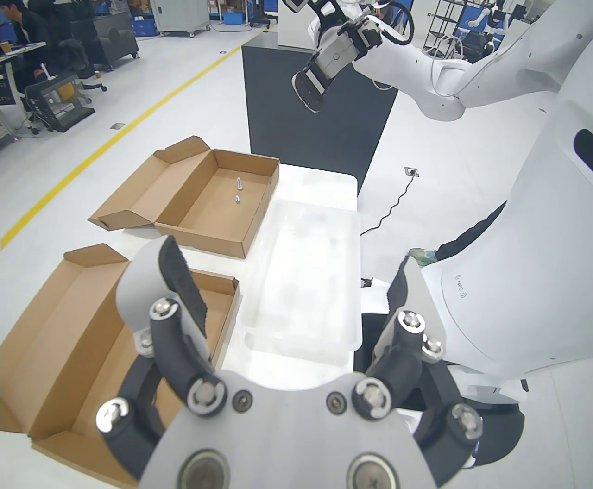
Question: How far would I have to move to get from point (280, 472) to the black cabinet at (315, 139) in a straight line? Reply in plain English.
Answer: Around 53.6 inches.

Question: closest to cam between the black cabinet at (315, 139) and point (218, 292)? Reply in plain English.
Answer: Point (218, 292) sits closer.

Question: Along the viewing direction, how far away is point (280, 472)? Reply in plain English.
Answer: About 1.8 inches from the camera.

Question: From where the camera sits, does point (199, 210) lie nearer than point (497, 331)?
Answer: no

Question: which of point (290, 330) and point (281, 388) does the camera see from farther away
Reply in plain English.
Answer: Farther: point (290, 330)

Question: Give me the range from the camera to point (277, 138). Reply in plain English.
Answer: 50.2 inches, roughly.

